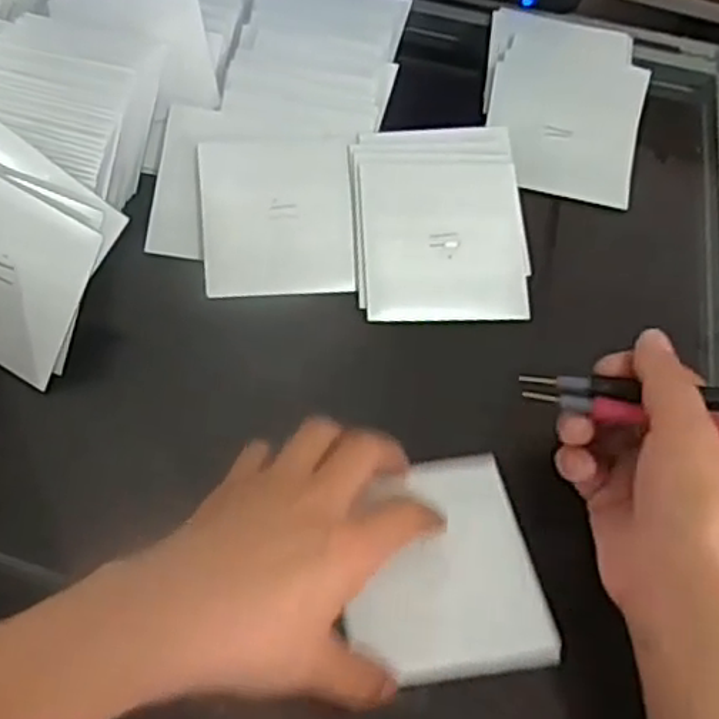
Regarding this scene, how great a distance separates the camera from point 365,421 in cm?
47.0

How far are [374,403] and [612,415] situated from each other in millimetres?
126

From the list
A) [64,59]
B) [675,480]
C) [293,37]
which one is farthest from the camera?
[293,37]

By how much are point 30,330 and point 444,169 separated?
247 millimetres

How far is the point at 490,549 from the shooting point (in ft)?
1.334

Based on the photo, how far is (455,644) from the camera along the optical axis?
15.11 inches

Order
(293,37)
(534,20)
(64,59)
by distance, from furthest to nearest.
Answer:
(534,20)
(293,37)
(64,59)

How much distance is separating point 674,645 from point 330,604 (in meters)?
0.131

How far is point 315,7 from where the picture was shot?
1.745 ft

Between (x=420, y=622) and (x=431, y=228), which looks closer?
(x=420, y=622)

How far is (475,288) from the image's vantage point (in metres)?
0.474

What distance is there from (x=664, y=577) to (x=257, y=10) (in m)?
0.394

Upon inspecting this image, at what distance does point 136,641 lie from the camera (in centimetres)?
29.1

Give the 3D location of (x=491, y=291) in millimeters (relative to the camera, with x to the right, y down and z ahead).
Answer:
(70, -39, 476)

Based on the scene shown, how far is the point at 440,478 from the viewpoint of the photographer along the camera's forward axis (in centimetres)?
41.9

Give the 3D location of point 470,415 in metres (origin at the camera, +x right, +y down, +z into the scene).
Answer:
(0.057, 0.029, 0.475)

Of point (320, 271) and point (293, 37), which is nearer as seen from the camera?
point (320, 271)

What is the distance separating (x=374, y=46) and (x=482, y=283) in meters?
0.170

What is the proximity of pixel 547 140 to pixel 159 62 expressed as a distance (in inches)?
9.57

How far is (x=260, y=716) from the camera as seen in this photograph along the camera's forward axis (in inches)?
26.65

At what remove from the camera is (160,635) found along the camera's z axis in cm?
29.1

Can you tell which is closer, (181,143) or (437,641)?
(437,641)

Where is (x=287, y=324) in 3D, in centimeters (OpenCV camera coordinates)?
(-4.2, -2.0, 46.7)
